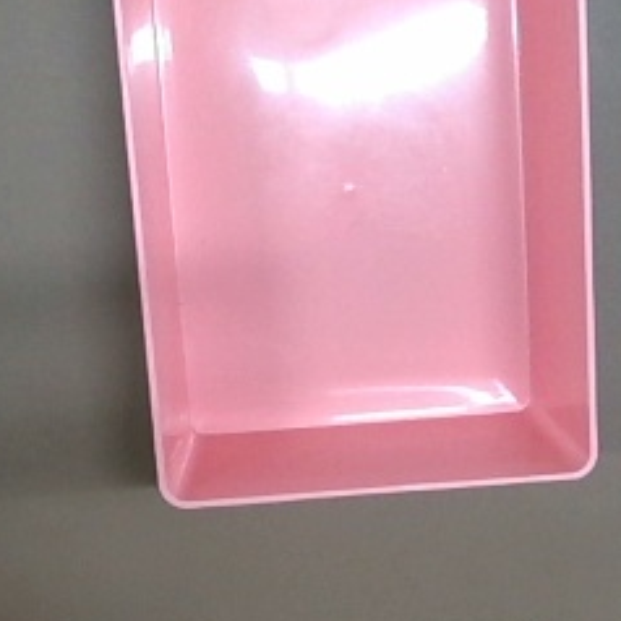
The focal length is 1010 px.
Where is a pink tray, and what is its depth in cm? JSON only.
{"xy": [353, 61], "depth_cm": 61.2}
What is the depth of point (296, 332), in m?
0.641
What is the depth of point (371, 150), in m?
0.621
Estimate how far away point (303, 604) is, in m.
0.670
